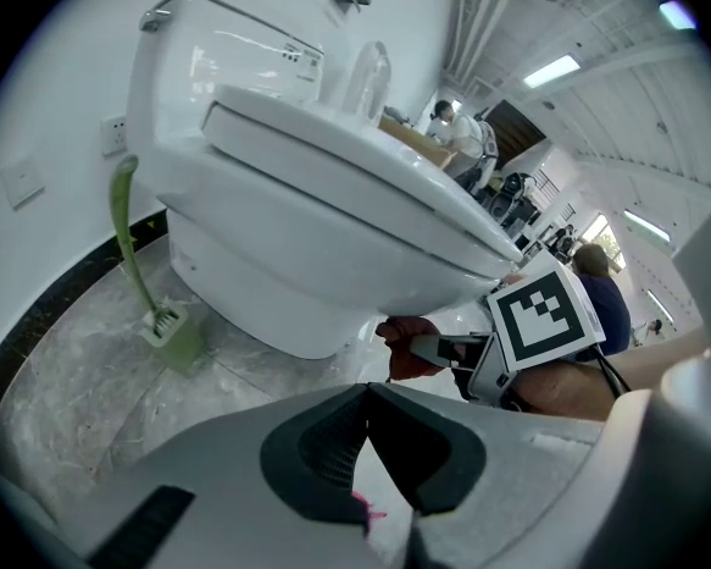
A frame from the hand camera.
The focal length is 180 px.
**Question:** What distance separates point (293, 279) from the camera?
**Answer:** Approx. 18.8 centimeters.

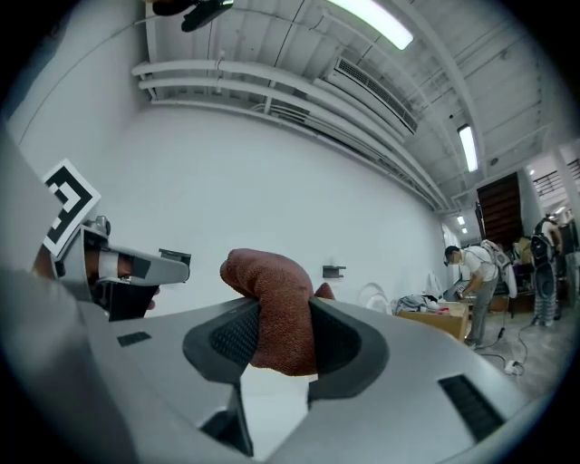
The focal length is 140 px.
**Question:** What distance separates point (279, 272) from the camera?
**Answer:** Approx. 9.9 centimeters.

